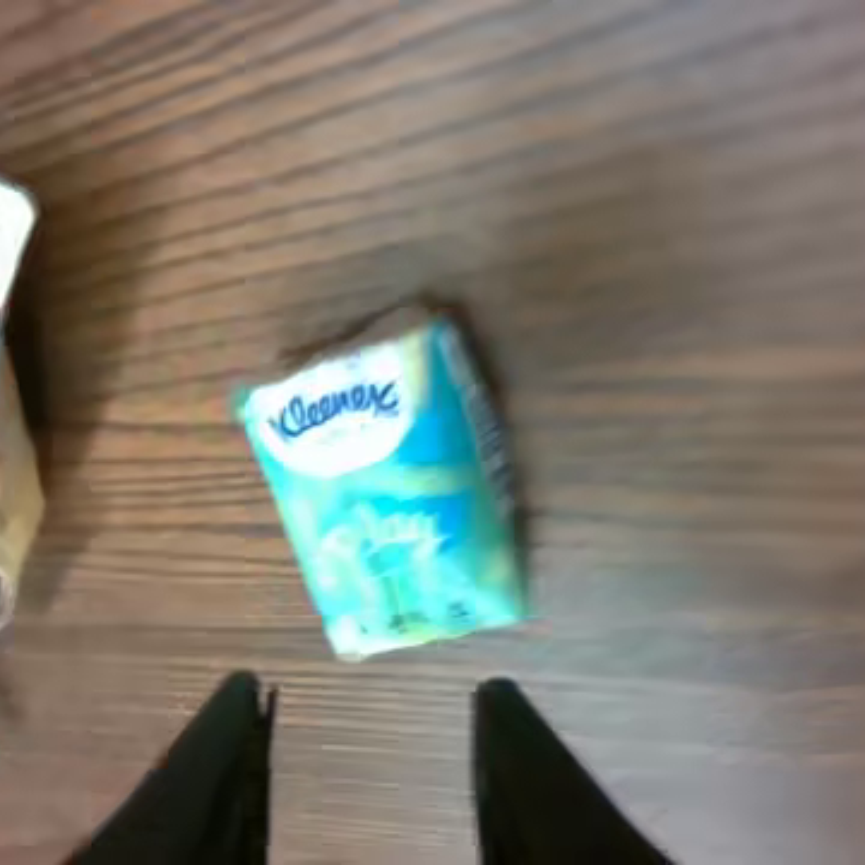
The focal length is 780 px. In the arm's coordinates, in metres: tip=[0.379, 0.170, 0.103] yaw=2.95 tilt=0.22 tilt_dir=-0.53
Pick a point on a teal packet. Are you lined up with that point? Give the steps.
Teal packet: pixel (376, 431)
Spot straight below the gripper: (475, 453)
Offset right in the picture ≈ -0.022 m
Offset up in the picture ≈ 0.006 m
Picture right, in the arm's axes = (cos(yaw), sin(yaw)) = (cos(2.95), sin(2.95)) = (-0.982, 0.190)
Picture up, in the arm's axes = (-sin(yaw), cos(yaw)) = (-0.190, -0.982)
Move = offset right × picture right + offset up × picture up = -0.022 × (-0.982, 0.190) + 0.006 × (-0.190, -0.982) = (0.020, -0.010) m
New position = tip + move = (0.379, 0.170) + (0.020, -0.010) = (0.399, 0.160) m
Distance to move = √(0.020² + (-0.010)²) = 0.022 m
Lined up (within 0.02 m)? 0.022 ≥ 0.02, so no
